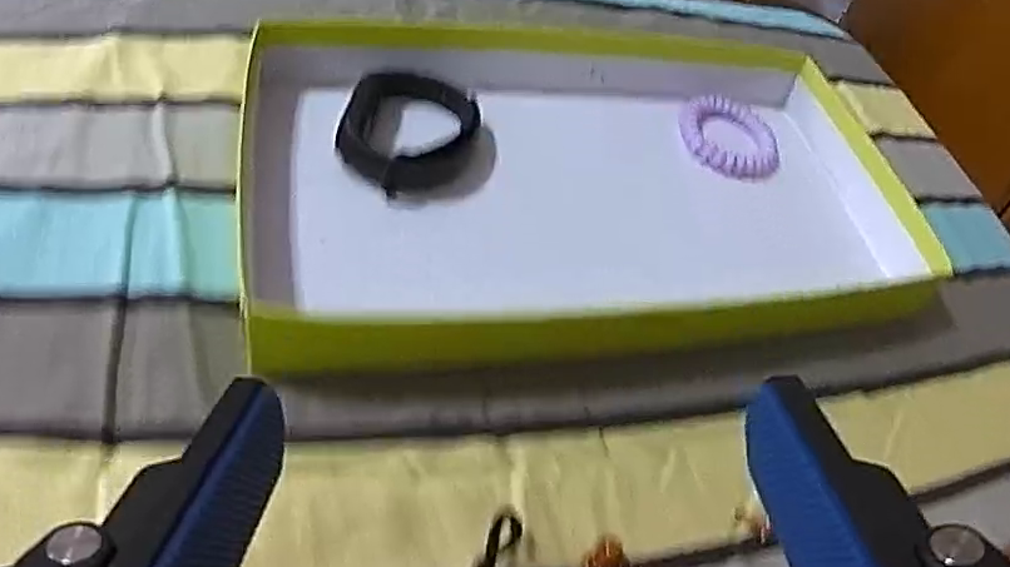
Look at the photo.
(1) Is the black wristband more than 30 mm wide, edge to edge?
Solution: yes
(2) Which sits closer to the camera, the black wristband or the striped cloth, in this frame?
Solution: the striped cloth
